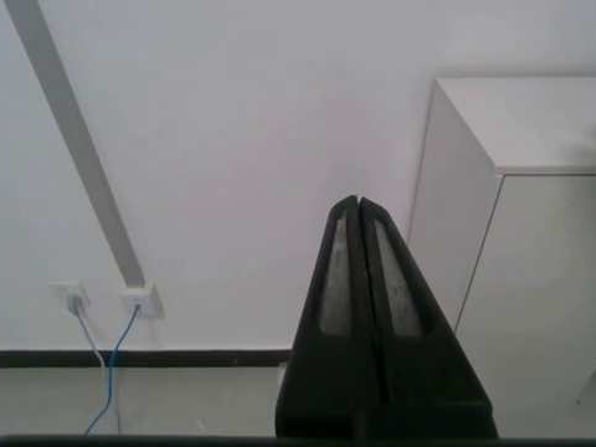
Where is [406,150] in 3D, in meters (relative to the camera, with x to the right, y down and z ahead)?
(0.208, -0.139, 0.768)

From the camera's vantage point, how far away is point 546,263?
0.508 meters

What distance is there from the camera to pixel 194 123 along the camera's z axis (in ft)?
2.458

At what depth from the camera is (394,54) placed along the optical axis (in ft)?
2.168

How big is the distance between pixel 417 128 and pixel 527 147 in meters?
0.299

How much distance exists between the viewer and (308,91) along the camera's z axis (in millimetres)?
704

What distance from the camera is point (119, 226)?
0.895 meters

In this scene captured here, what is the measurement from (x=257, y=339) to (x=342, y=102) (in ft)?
2.363

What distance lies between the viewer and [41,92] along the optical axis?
71.7cm

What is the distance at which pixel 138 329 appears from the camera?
113.6 cm

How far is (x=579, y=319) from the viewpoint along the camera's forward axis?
58.3cm

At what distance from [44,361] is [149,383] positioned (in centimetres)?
32.3

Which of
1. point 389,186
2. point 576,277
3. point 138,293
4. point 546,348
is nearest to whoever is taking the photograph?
point 576,277

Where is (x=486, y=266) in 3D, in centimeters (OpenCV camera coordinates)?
(24.3, 5.5, 50.8)

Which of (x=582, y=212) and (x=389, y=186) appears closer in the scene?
(x=582, y=212)

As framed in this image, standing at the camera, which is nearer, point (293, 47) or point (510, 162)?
point (510, 162)

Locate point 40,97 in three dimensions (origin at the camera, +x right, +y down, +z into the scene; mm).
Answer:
(-441, -216, 724)

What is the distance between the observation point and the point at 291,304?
1.055 m

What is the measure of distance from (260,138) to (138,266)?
0.453 meters

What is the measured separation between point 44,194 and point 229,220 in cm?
37.3

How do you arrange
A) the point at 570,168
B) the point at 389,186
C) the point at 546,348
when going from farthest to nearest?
the point at 389,186 → the point at 546,348 → the point at 570,168

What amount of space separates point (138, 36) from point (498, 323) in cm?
71.5

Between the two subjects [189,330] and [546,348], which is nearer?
[546,348]
